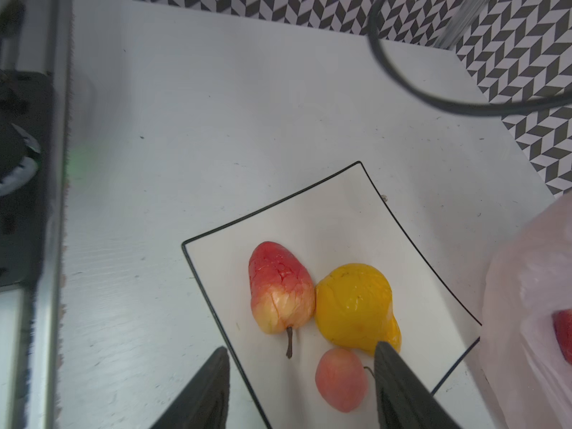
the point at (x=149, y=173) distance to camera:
24 centimeters
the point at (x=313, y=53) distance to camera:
41 centimeters
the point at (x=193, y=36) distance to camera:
34 centimeters
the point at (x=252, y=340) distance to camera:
20 centimeters
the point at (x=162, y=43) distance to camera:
32 centimeters
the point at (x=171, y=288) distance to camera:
20 centimeters
